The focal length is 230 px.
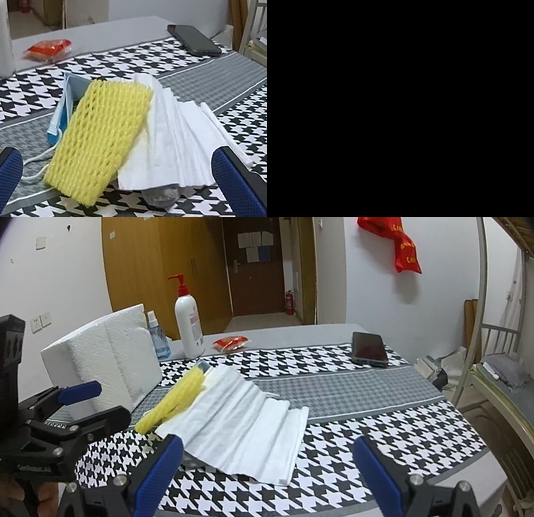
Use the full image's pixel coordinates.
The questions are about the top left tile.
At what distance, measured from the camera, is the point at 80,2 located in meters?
1.653

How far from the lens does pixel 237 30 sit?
210.1cm

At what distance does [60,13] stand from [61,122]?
108.54 inches

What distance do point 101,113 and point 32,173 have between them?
0.093 metres

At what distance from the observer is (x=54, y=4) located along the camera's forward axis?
247.5cm

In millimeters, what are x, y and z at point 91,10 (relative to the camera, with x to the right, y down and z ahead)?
(-297, -709, 1535)

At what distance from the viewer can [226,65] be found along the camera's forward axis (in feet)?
1.400

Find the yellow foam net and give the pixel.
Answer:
(98,140)

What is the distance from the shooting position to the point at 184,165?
0.200 meters

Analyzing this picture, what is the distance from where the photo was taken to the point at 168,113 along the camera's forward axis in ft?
0.775

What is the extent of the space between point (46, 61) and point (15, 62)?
0.056 meters

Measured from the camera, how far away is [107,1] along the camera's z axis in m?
1.335

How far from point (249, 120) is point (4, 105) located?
342 mm

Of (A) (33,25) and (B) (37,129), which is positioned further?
(A) (33,25)

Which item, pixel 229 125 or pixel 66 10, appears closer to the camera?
pixel 229 125

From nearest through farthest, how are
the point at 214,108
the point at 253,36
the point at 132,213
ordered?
the point at 132,213
the point at 214,108
the point at 253,36

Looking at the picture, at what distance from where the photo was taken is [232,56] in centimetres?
46.5

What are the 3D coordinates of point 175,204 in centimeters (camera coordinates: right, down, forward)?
(3.9, 8.8, 19.6)
